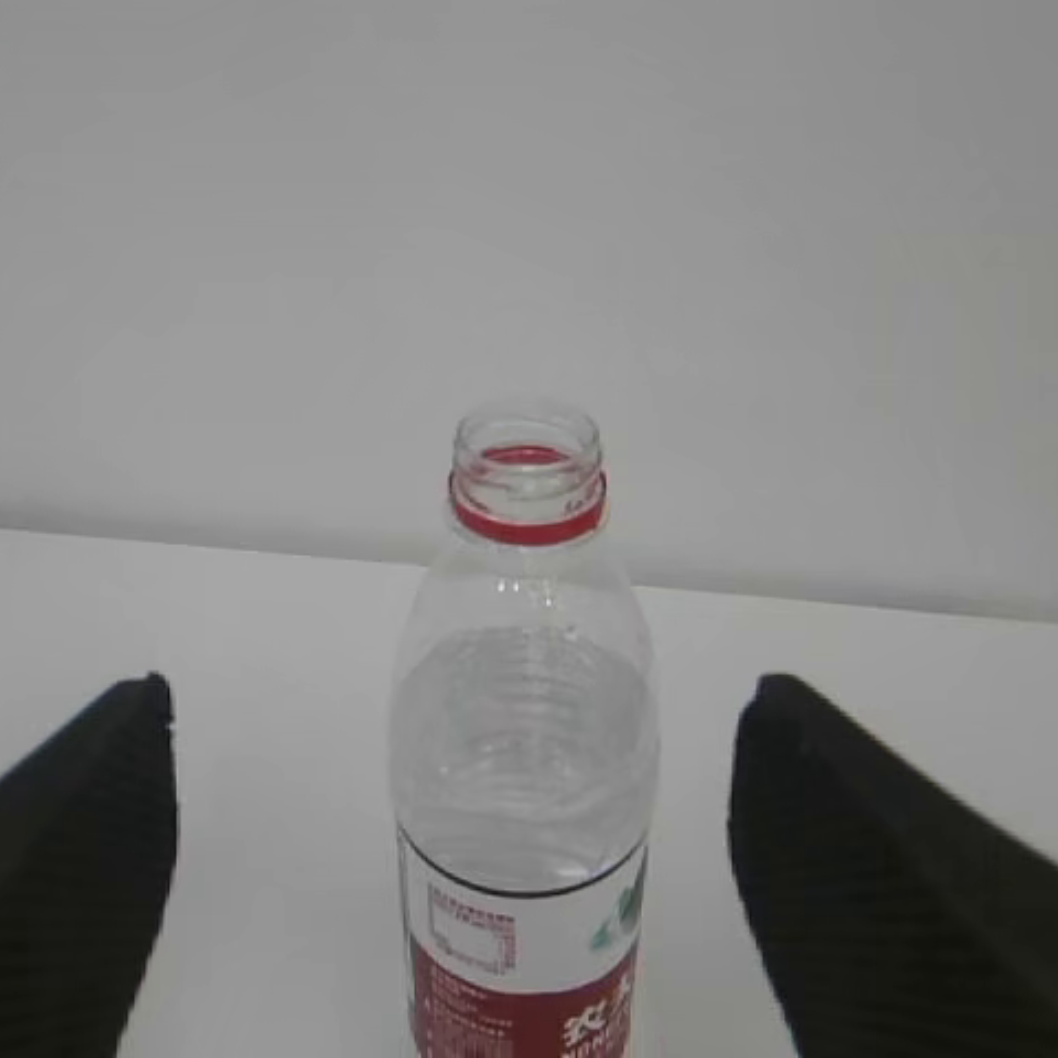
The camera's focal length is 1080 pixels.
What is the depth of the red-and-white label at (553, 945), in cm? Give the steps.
Real span ≈ 5.5 cm
Edges: (408, 945), (635, 945)
Span in pixels = 635 - 408 = 227 px
Depth = focal length · real span / span in pixels = 1080 · 5.5 / 227 = 26.2 cm
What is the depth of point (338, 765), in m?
0.434
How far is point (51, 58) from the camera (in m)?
0.440
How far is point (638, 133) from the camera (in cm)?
41.7
